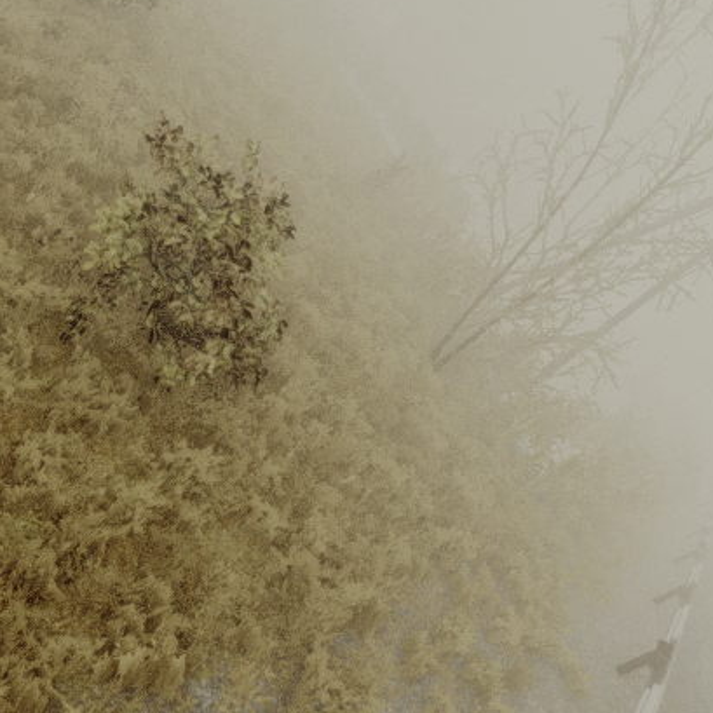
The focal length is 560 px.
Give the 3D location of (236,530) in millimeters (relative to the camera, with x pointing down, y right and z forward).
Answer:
(1852, -1247, 6337)

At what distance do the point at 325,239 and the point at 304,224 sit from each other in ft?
2.59

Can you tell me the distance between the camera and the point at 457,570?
872 centimetres

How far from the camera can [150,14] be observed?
1235cm

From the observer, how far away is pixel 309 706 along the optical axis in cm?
518

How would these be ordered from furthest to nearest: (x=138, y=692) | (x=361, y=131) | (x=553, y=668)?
1. (x=361, y=131)
2. (x=553, y=668)
3. (x=138, y=692)

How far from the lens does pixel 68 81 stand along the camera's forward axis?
26.5ft

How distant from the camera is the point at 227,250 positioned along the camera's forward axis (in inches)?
232

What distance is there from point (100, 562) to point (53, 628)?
1.64 ft

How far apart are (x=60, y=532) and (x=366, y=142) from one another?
58.0 feet

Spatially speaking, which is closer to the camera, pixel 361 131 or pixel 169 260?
pixel 169 260

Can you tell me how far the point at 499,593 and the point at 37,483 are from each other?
704cm

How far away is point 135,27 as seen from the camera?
35.6 feet

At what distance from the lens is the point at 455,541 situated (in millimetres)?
8479

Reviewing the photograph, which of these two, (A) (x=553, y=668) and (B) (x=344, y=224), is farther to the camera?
(B) (x=344, y=224)

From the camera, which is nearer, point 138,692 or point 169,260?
point 138,692

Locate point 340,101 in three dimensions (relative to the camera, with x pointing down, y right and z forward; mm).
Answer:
(-9855, -505, 21073)

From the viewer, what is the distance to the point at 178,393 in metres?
6.14

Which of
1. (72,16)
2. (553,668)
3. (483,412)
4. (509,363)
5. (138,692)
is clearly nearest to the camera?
(138,692)

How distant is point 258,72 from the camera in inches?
586

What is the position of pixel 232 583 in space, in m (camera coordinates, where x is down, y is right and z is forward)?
(2.07, -1.10, 5.46)

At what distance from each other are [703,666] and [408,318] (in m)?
11.6

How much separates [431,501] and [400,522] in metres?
0.71
